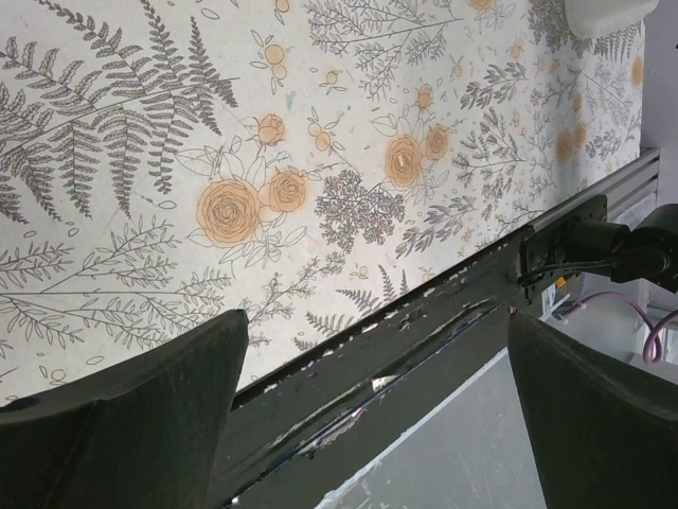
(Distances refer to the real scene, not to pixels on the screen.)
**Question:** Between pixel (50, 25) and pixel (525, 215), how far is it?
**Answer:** Estimated: 16.9 in.

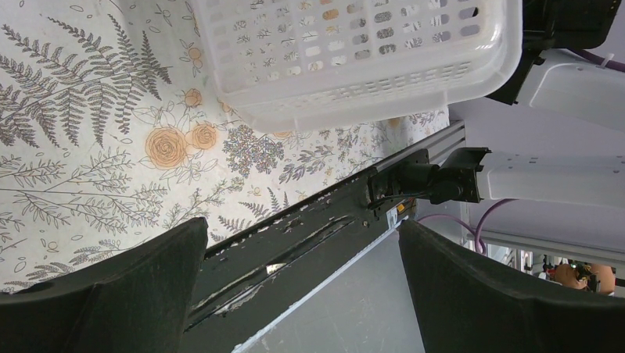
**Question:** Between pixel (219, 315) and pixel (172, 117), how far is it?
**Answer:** Estimated: 8.5 in.

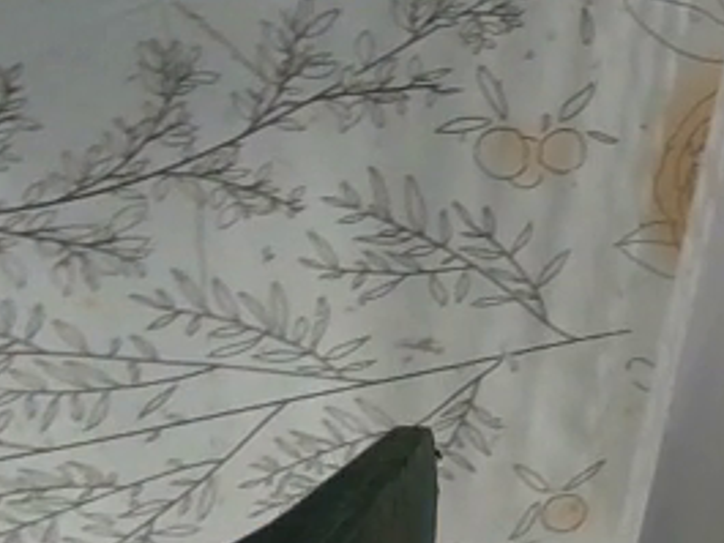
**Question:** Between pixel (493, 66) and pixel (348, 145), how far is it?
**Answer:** Estimated: 1.1 in.

